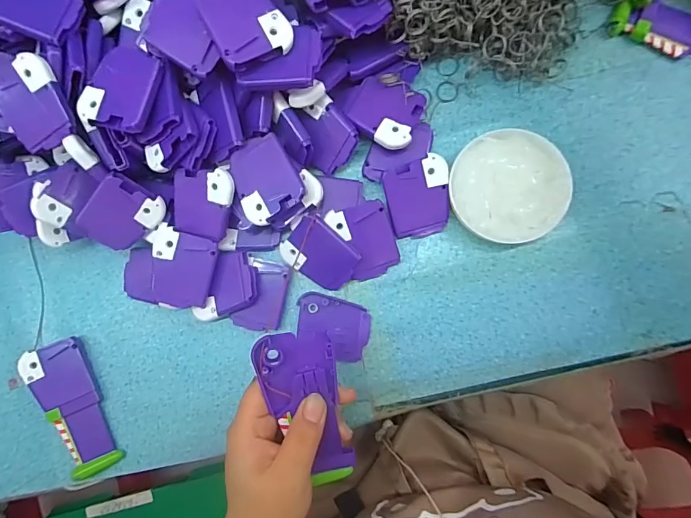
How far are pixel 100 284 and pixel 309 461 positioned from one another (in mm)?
255

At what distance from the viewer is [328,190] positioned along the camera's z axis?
0.365m

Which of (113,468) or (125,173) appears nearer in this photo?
(125,173)

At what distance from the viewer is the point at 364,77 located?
363mm

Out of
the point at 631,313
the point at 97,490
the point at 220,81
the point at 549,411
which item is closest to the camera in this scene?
the point at 220,81

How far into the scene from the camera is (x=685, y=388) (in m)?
0.954

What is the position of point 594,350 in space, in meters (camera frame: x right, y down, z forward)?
(0.196, 0.073, 0.359)

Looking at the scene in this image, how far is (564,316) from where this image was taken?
1.192 ft

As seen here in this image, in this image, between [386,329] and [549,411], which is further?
[549,411]

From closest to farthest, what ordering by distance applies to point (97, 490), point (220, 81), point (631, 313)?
point (220, 81) < point (631, 313) < point (97, 490)

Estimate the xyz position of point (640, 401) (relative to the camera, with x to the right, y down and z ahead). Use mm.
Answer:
(689, 336, 1072)

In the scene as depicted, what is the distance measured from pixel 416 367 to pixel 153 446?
0.242 m

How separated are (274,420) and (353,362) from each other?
0.325 ft

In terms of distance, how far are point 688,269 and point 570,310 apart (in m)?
0.095

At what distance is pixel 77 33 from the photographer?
1.029 ft

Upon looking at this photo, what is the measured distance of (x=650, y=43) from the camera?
37.6 cm

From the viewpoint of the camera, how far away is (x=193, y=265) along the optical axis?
0.343 m

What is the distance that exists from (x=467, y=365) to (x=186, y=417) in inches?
9.68

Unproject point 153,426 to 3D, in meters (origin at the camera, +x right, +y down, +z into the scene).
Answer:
(-0.172, 0.150, 0.368)

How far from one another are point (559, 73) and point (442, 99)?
0.317ft

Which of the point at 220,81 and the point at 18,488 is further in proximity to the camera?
the point at 18,488

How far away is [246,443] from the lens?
10.54 inches

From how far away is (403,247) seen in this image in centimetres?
37.2
